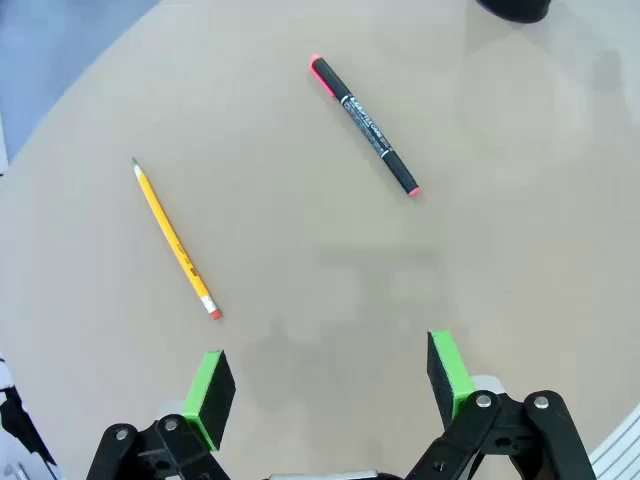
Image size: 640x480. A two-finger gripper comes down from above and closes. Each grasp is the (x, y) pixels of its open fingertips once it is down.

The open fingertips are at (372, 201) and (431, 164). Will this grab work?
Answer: No

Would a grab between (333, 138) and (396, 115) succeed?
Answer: Yes

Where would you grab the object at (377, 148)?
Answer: [[341, 131], [378, 108]]

